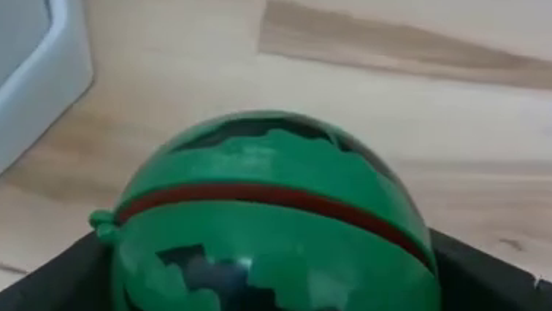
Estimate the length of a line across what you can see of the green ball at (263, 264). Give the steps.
True size ≈ 5.3 cm
Edges: (113, 264), (434, 264)
Apparent size = 434 - 113 = 321 px
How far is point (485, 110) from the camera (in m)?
0.125
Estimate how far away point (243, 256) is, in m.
0.067
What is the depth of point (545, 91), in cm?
12.4
